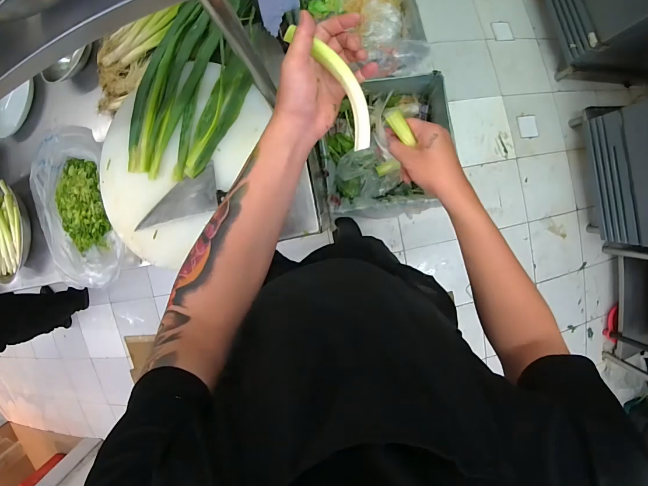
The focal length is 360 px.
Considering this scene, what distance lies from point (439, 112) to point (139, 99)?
2.370 ft

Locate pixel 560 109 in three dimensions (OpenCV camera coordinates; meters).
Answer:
(1.101, -0.624, 1.340)

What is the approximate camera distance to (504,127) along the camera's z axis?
4.471 feet

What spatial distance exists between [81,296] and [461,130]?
6.421 feet

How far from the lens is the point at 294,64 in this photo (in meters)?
0.34

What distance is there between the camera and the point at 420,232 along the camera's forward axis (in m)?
1.42

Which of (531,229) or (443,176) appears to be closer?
(443,176)

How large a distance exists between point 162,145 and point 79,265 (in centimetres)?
32.2

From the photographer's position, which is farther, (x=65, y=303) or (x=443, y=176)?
(x=65, y=303)

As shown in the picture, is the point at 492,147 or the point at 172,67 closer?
the point at 172,67

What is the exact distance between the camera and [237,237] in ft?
1.24

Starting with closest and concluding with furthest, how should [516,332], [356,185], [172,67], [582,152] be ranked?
[516,332] → [172,67] → [356,185] → [582,152]

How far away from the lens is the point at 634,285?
1238mm

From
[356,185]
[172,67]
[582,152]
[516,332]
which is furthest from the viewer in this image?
[582,152]

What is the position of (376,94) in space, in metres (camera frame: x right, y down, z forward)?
(0.146, -0.429, 0.976)

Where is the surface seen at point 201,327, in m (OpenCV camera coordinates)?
(-0.132, 0.090, 0.362)

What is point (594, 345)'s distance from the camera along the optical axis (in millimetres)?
1413

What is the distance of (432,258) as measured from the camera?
1.46 metres

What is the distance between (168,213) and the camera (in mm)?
588

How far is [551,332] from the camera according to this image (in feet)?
1.29

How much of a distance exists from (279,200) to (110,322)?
1.66 m

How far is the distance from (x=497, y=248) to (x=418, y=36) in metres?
0.68

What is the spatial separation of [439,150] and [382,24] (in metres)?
0.62
